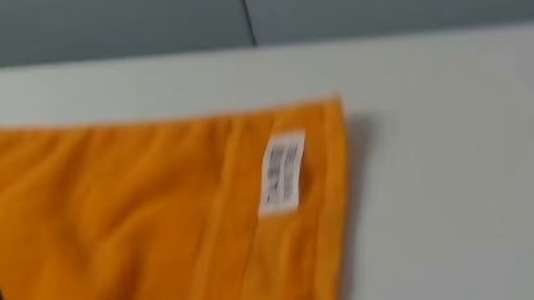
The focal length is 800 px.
Estimate the label's real width, not how big it looks in the image.
[A] 26 mm
[B] 57 mm

[A]

How far into the scene is the towel, counting from the camera?
[A] 495 mm
[B] 235 mm

[A]

Determine the distance from the label at x=284, y=152 to the towel at x=157, y=298.
[A] 259 mm
[B] 138 mm
[C] 487 mm
[D] 917 mm

[B]

